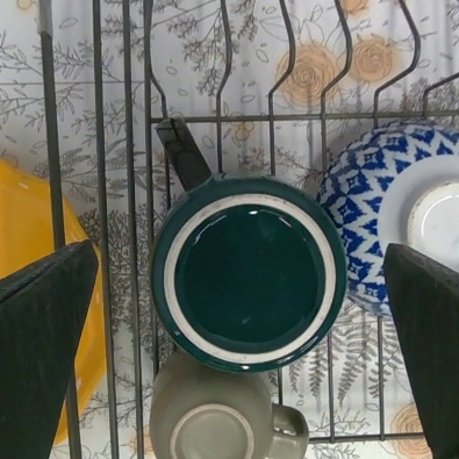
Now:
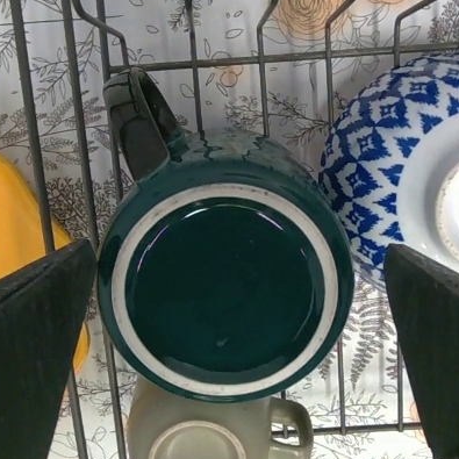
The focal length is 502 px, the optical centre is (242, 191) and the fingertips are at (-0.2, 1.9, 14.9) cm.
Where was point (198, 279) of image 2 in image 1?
[230, 267]
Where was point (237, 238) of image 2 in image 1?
[261, 236]
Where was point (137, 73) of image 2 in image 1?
[182, 120]
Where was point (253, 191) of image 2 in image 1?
[275, 200]
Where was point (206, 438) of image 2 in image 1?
[221, 420]
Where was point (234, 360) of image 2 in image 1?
[254, 334]
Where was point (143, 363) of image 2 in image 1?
[184, 333]
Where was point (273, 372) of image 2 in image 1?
[285, 344]
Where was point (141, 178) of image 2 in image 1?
[191, 189]
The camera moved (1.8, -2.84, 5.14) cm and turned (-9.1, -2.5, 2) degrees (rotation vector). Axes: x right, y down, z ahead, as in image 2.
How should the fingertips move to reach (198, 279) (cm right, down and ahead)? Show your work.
Same point in image 1: (230, 267)
Lens distortion: small
With the camera's turn undone = (230, 267) rotated by (9.1, 2.5, -2) degrees = (253, 187)
Parallax in y = 187 - 279 = -92 px
Pixels from centre = 187 - 191 = -4 px
Depth = (focal length * move down - pixels from centre * move ahead) / parallax = (502 * (-2.84) - (-4) * 5.14) / (-92) = (-1425.68 - (-20.56)) / (-92) = -1405.12 / (-92) = 15.3 cm
Right of the camera = (x - centre x) * depth / focal length = (198 - 242) * 15.3 / 502 = -1.3 cm
Down from the camera = (y - centre y) * depth / focal length = (279 - 191) * 15.3 / 502 = 2.7 cm
From the fingertips = (right, down, depth) - fingertips = (-1.3, 2.7, 15.3) - (-0.2, 1.9, 14.9) = (-1.1, 0.8, 0.4) cm
If I closed now, would that point be between the fingertips? yes
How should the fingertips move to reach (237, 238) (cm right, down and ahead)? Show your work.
Same point in image 1: (261, 236)
Lens distortion: small
With the camera's turn undone = (261, 236) rotated by (9.1, 2.5, -2) degrees = (283, 155)
Parallax in y = 155 - 238 = -83 px
Pixels from centre = 155 - 191 = -36 px
Depth = (focal length * move down - pixels from centre * move ahead) / parallax = (502 * (-2.84) - (-36) * 5.14) / (-83) = (-1425.68 - (-185.04)) / (-83) = -1240.64 / (-83) = 14.9 cm
Right of the camera = (x - centre x) * depth / focal length = (237 - 242) * 14.9 / 502 = -0.1 cm
Down from the camera = (y - centre y) * depth / focal length = (238 - 191) * 14.9 / 502 = 1.4 cm
From the fingertips = (right, down, depth) - fingertips = (-0.1, 1.4, 14.9) - (-0.2, 1.9, 14.9) = (0.1, -0.5, 0.0) cm
If I closed now, would that point be between the fingertips? yes
